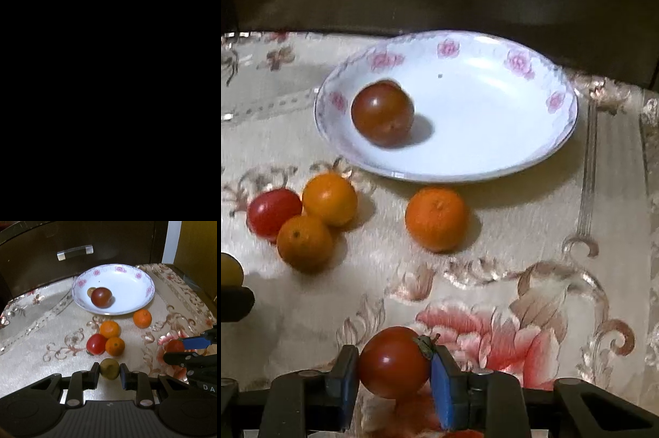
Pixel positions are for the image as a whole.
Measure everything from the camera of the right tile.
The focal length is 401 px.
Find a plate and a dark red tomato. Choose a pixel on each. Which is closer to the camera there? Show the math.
Plate: at (510, 147), depth ≈ 25.4 cm
Dark red tomato: at (394, 362), depth ≈ 13.1 cm
Comparison: 13.1 < 25.4
Closer to the camera: dark red tomato
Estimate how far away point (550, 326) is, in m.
0.19
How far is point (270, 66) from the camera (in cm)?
35.5
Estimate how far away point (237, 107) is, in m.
0.32
